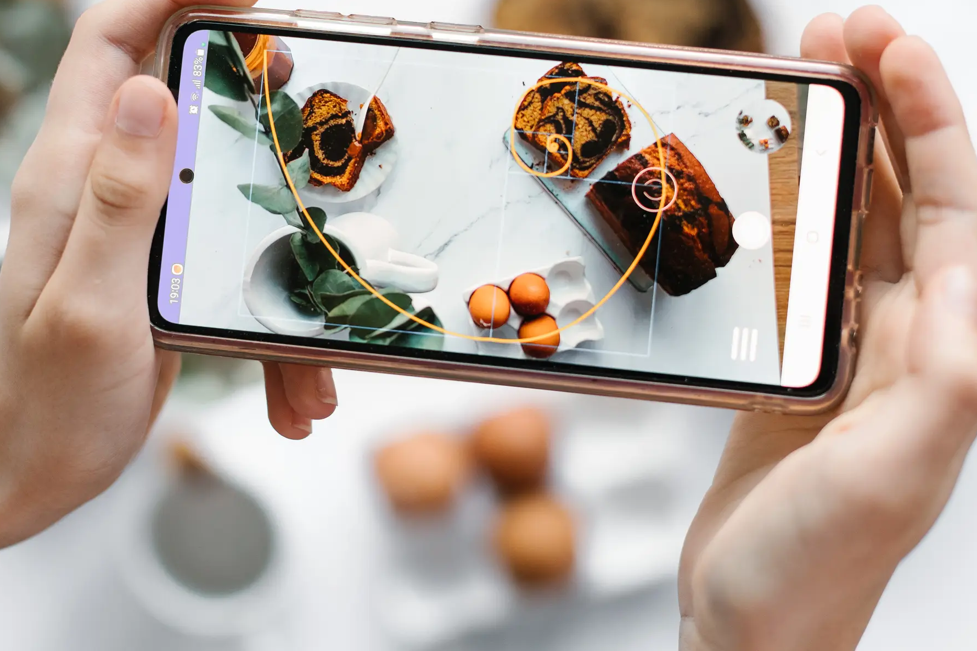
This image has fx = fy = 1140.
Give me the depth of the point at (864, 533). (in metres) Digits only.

0.223

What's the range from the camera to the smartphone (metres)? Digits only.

0.260

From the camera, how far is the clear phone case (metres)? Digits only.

0.262

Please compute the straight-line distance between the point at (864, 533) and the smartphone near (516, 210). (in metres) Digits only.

0.099

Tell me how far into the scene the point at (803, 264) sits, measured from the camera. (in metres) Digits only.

0.254

